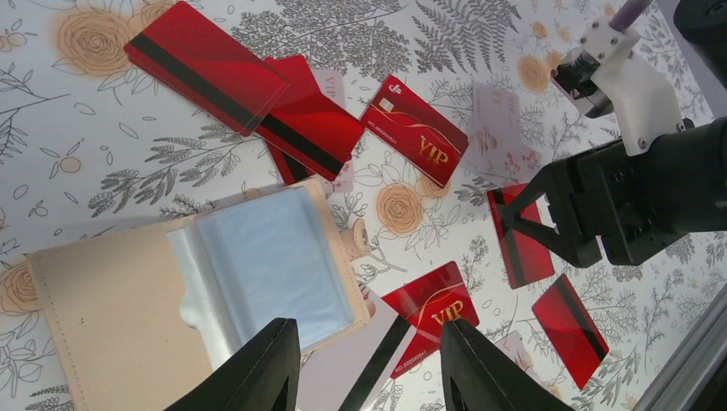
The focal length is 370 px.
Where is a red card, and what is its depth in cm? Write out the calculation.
Position in the image: (399, 117)
Opposite edges: (375, 97), (457, 164)
Apparent size = sqrt((457 - 375)**2 + (164 - 97)**2) = 106 px
Actual size ~ 8.7 cm
Distance from the camera = focal length * actual size / apparent size = 370 * 8.7 / 106 = 30.4 cm
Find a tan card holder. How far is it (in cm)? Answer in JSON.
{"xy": [110, 282], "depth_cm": 18.1}
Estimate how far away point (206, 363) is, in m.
0.205
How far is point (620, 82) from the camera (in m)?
0.206
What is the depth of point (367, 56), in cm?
29.5
